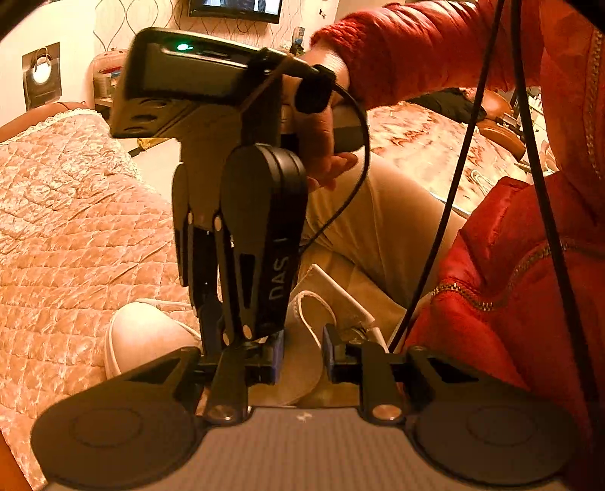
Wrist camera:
> How far away from the viewer does pixel <68, 196> sit? In mm, please.
447
> How far away from the viewer does pixel <256, 26> sit? In mm, please.
1895
> How far away from the viewer does pixel <422, 156> sit? In mm, please.
725
> How far away from the viewer does pixel <89, 297> sit? In mm, please.
328
> How far away from the viewer does pixel <162, 303> sit? In mm, please.
354
> How far away from the viewer does pixel <387, 272> sit? In mm, please.
299
> How far is pixel <470, 198> from me, looking through this camera? In mm, please.
601
